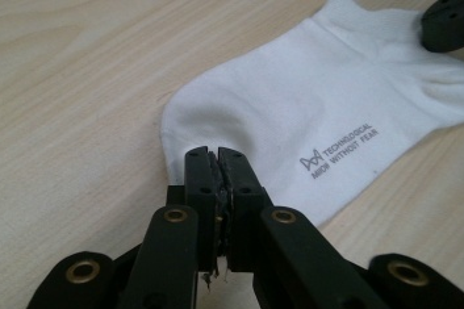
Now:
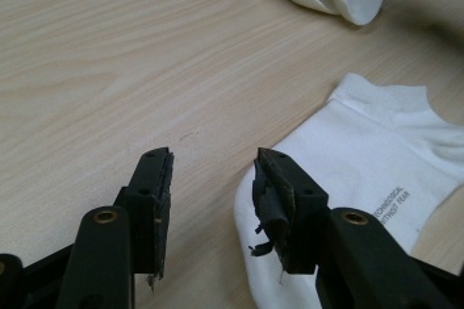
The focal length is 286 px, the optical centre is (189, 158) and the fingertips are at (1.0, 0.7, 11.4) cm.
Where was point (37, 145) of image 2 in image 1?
out of view
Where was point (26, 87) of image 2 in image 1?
out of view
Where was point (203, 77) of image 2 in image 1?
[184, 24]
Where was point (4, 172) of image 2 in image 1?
out of view
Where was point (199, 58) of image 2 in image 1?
[180, 2]
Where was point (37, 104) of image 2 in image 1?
out of view
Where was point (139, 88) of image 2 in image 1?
[109, 42]
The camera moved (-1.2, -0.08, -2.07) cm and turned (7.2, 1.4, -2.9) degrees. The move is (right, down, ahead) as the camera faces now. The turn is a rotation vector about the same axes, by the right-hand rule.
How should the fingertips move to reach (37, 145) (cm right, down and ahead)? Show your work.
Match in image 1: out of view, so can't triangulate
Estimated depth ≈ 14.1 cm
Right of the camera = (x − centre x) × depth / focal length = (37 − 189) × 14.1 / 286 = -7.5 cm
Down from the camera = (y − centre y) × depth / focal length = (145 − 158) × 14.1 / 286 = -0.6 cm
From the fingertips = (right, down, depth) − fingertips = (-7.5, -0.6, 14.1) − (1.0, 0.7, 11.4) = (-8.5, -1.3, 2.7) cm
Between the fingers? no
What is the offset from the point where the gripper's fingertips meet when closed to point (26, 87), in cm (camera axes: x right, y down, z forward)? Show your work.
Match in image 1: out of view, so can't triangulate
Estimated depth ≈ 15.8 cm
Right of the camera = (x − centre x) × depth / focal length = (26 − 189) × 15.8 / 286 = -9.0 cm
Down from the camera = (y − centre y) × depth / focal length = (87 − 158) × 15.8 / 286 = -3.9 cm
From the fingertips = (right, down, depth) − fingertips = (-9.0, -3.9, 15.8) − (1.0, 0.7, 11.4) = (-10.0, -4.6, 4.4) cm
Between the fingers? no
